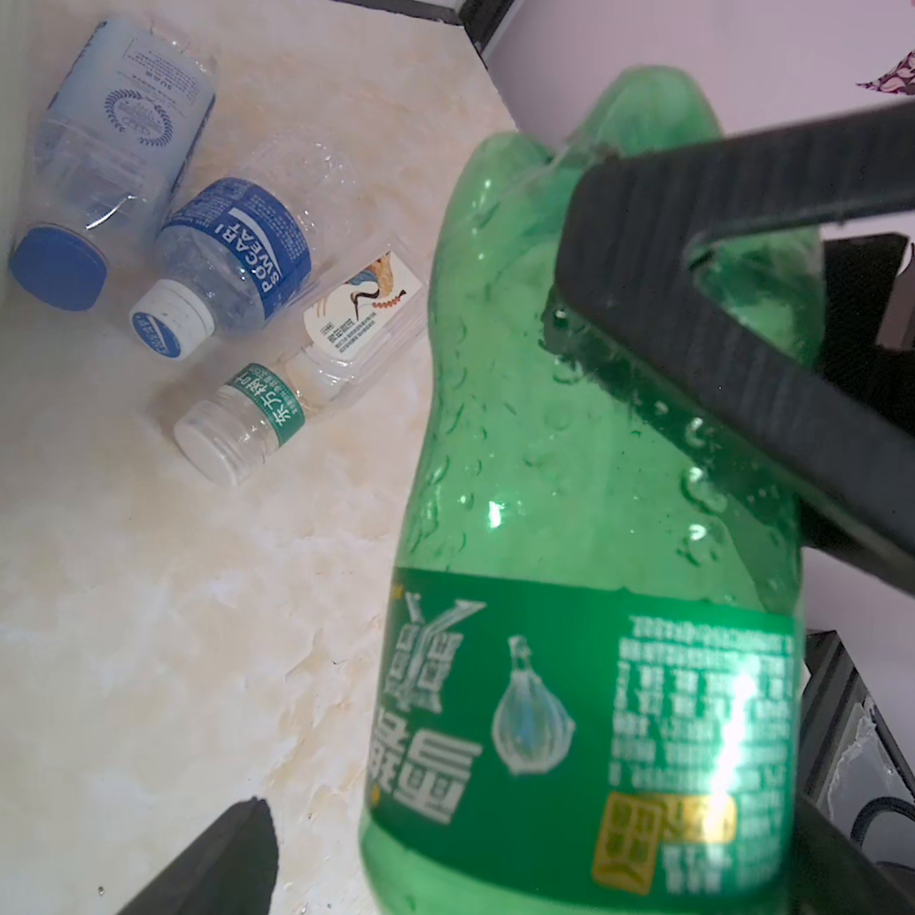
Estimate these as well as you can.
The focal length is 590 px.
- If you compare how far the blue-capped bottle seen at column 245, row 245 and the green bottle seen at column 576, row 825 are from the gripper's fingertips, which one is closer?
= green bottle
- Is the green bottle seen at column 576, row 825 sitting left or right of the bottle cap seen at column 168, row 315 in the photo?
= right
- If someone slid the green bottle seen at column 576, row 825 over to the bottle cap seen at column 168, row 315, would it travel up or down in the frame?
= up
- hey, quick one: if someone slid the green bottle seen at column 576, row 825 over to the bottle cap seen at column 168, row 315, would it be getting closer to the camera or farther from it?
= farther
